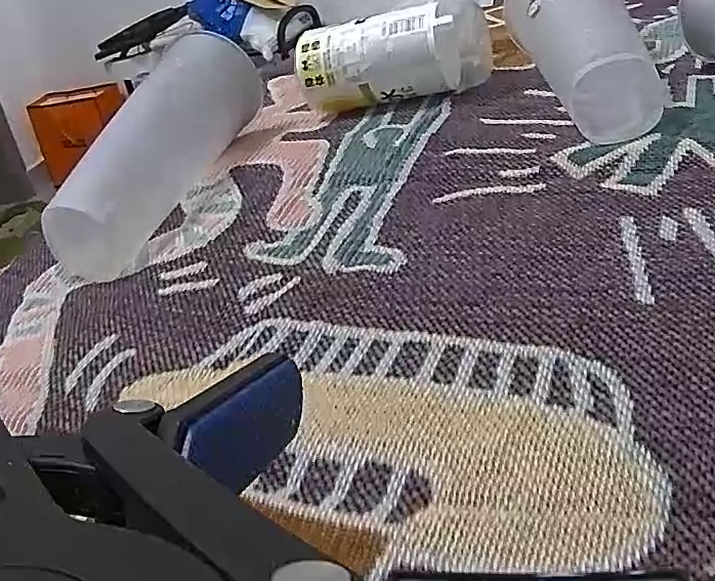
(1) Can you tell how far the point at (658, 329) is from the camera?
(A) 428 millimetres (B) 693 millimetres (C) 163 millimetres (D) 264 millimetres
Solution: D
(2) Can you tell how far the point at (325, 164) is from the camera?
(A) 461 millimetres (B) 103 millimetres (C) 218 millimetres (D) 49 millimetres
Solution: A
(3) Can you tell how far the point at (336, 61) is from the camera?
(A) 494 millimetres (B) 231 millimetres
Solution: A
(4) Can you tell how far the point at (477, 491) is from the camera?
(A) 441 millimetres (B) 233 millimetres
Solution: B
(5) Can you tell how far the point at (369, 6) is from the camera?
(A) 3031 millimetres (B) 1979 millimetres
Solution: B
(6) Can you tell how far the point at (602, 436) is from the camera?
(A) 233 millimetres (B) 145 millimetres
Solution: A
